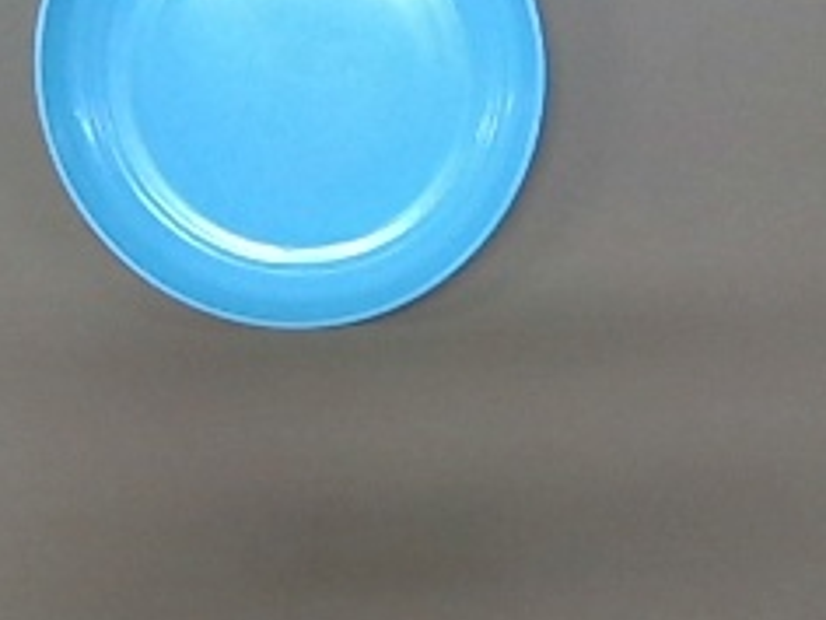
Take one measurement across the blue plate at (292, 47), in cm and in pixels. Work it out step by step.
Physical size ≈ 19.7 cm
Opposite edges: (36, 70), (544, 70)
Size in the image = 544 - 36 = 508 px
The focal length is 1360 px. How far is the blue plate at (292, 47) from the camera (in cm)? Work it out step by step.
Depth = focal length · physical size / size in the image = 1360 · 19.7 / 508 = 52.7 cm
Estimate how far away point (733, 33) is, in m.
0.54
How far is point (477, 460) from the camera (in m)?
0.58
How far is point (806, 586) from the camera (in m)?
0.59
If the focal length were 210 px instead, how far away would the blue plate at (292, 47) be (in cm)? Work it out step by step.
Depth = focal length · physical size / size in the image = 210 · 19.7 / 508 = 8.1 cm
